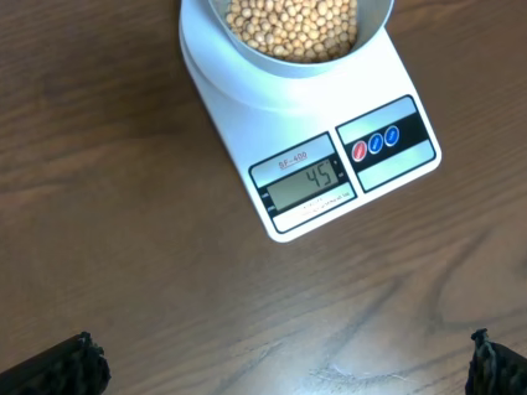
**Question:** Please say if the white scale located at (x=327, y=134) is on the left or right of the tool. Return JSON.
**Answer:** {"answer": "right"}

**Question:** How far should I advance the hand so its fingertips are level with the white scale located at (x=327, y=134) (cm)? Roughly is fine. Return JSON.
**Answer:** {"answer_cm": 23}

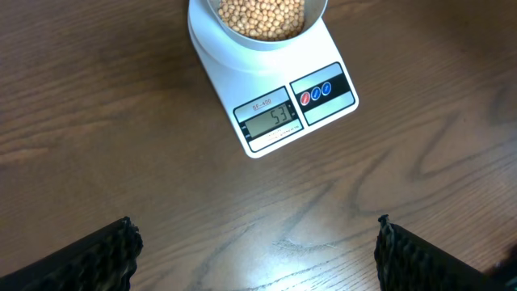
**Question:** Please say if the scale located at (x=284, y=87) is on the left or right of the tool. Return JSON.
**Answer:** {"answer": "right"}

**Question:** How far should I advance the hand so its fingertips are level with the scale located at (x=284, y=87) (cm)? Roughly is fine. Return JSON.
**Answer:** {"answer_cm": 23}

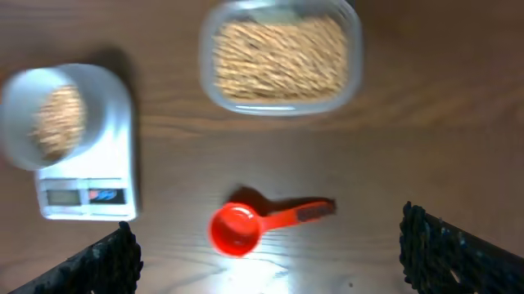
**Question:** Please say if the bowl located at (x=346, y=16) is on the left or right of the tool. Return JSON.
**Answer:** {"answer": "right"}

**Question:** How far should I advance the hand so its fingertips are level with the bowl located at (x=346, y=16) (cm)? Roughly is fine. Return JSON.
**Answer:** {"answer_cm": 22}

